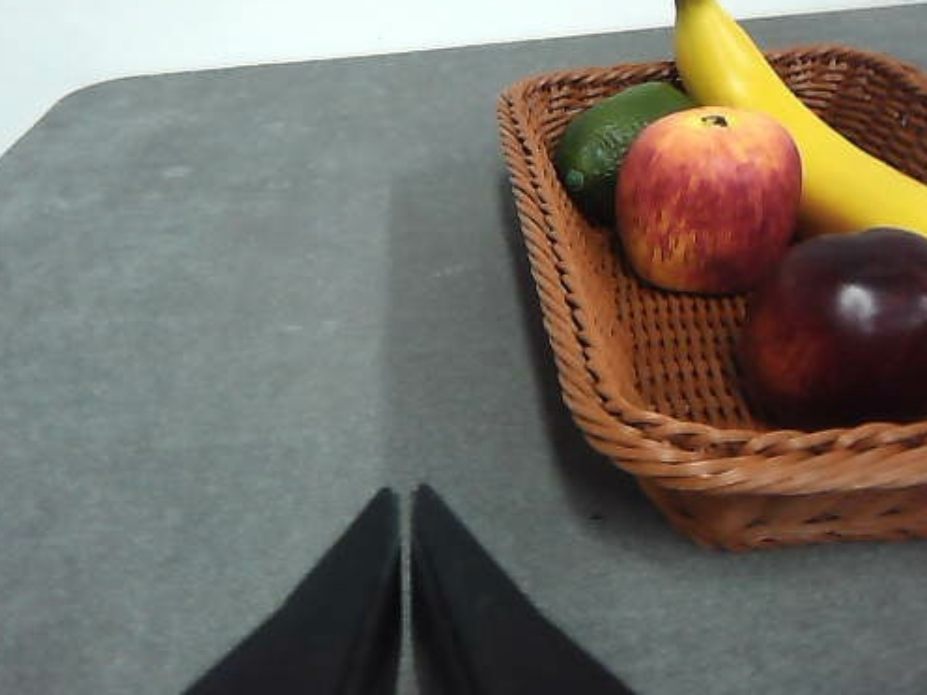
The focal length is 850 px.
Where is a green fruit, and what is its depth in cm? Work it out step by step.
Pixel: (613, 139)
Endpoints: (574, 196), (652, 82)
Apparent span = √((652 - 574)² + (196 - 82)²) = 138 px
Physical span ≈ 6.6 cm
Distance from the camera = focal length · physical span / apparent span = 850 · 6.6 / 138 = 40.7 cm
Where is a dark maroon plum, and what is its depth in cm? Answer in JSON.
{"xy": [856, 326], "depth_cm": 24.0}
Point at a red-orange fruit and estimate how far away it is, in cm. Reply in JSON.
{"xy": [705, 198], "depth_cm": 31.1}
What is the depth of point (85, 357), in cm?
36.3
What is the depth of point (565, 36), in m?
0.697
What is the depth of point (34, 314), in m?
0.397
